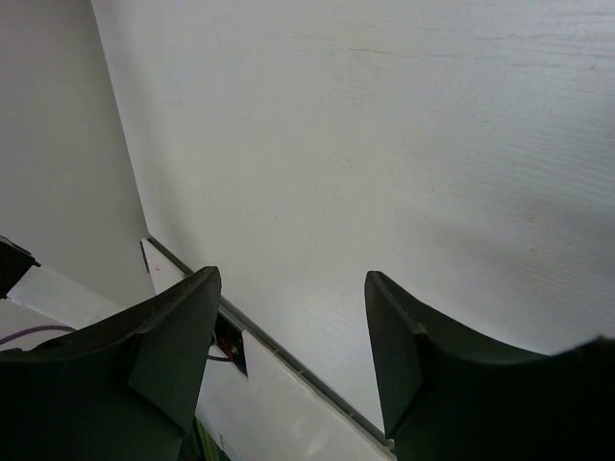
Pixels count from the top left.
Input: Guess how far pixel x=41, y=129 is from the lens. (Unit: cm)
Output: 66.0
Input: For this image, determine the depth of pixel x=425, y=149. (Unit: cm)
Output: 26.0
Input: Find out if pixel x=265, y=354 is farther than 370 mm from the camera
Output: Yes
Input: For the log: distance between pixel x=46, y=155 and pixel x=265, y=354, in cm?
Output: 54.1
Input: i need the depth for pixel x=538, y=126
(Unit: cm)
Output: 20.4
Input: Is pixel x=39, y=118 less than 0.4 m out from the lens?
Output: No
